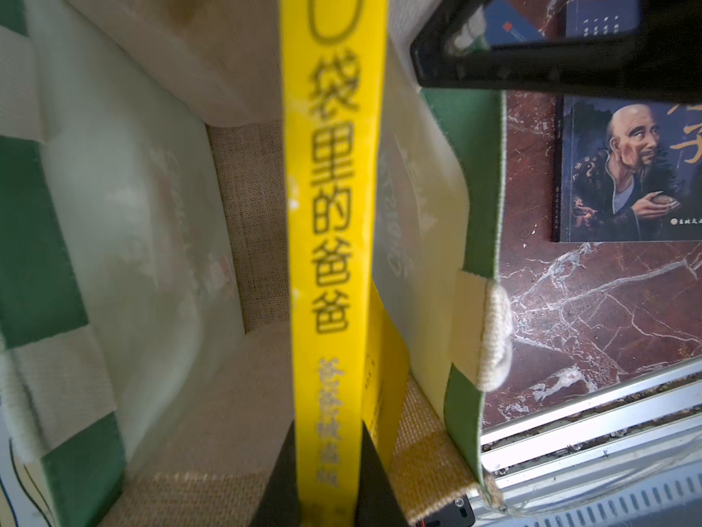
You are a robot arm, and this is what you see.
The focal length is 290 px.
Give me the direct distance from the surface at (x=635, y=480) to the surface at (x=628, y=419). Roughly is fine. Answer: Around 6 cm.
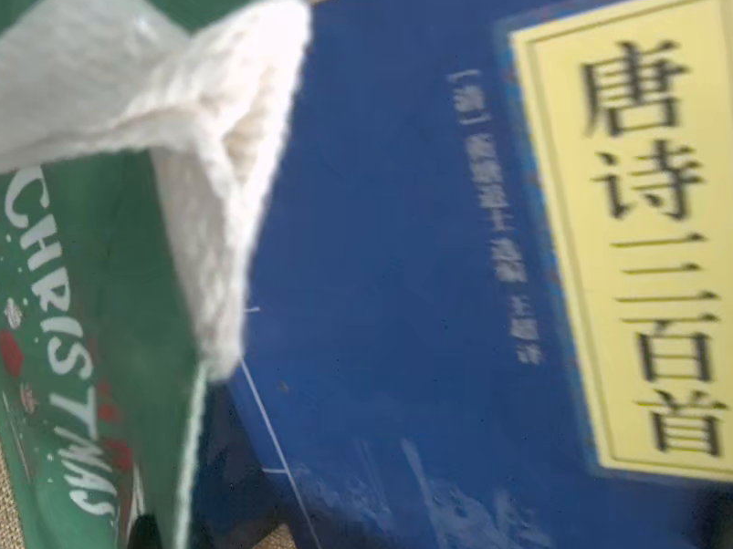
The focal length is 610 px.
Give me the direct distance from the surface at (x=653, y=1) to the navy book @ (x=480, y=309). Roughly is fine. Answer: Around 6 cm.
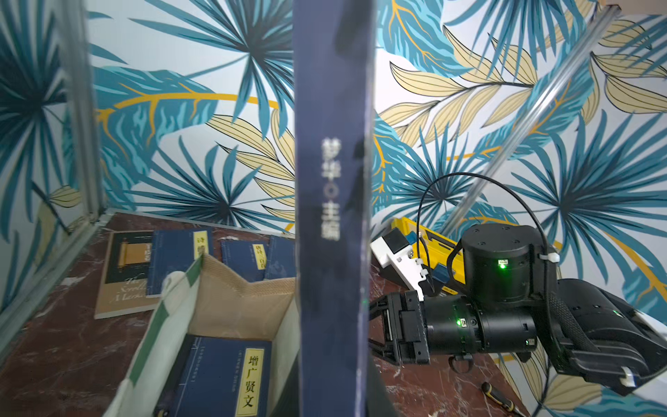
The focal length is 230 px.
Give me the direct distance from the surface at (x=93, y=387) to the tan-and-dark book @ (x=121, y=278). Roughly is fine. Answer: Around 19 cm.
